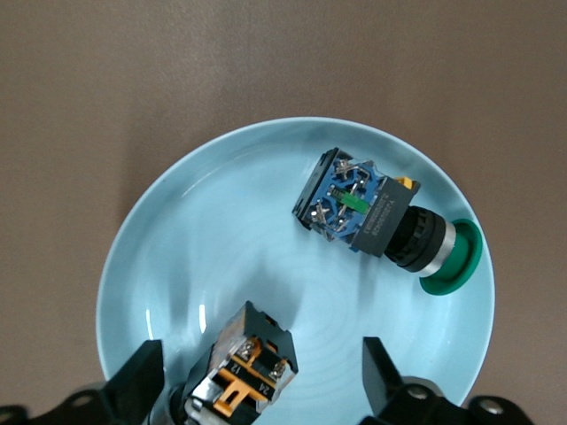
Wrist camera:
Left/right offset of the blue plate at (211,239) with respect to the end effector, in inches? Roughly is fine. Best guess: 1in to the left.
